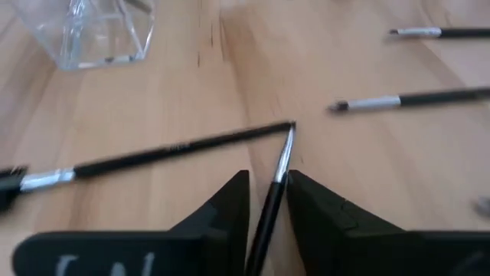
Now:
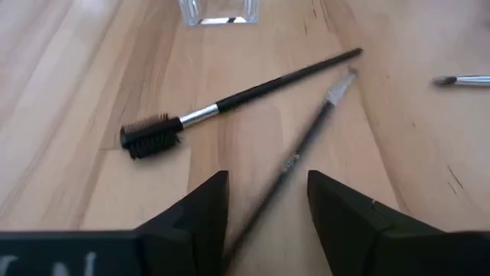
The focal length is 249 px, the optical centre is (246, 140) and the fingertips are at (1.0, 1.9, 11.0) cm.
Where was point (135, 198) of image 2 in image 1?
out of view
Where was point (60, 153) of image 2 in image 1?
out of view
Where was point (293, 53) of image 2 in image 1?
[182, 92]
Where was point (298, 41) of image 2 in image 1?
[190, 76]
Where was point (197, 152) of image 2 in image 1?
[42, 218]
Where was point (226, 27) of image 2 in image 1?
[109, 67]
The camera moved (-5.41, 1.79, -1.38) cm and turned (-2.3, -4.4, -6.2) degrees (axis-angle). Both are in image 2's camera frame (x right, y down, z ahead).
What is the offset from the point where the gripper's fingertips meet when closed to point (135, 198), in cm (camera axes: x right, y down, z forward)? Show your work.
In image 1: out of view, so can't triangulate
Depth by eye ~ 10.9 cm
Right of the camera = (x - centre x) * depth / focal length = (135 - 246) * 10.9 / 249 = -4.9 cm
Down from the camera = (y - centre y) * depth / focal length = (198 - 140) * 10.9 / 249 = 2.5 cm
Offset = (right, down, depth) - fingertips = (-4.9, 2.5, 10.9) - (1.0, 1.9, 11.0) = (-5.9, 0.6, -0.1) cm
Between the fingers? no
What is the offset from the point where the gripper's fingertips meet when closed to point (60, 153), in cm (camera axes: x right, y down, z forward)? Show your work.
In image 1: out of view, so can't triangulate
Depth by eye ~ 12.0 cm
Right of the camera ~ -9.1 cm
Down from the camera ~ 0.7 cm
Offset = (right, down, depth) - fingertips = (-9.1, 0.7, 12.0) - (1.0, 1.9, 11.0) = (-10.1, -1.2, 1.0) cm
Between the fingers? no
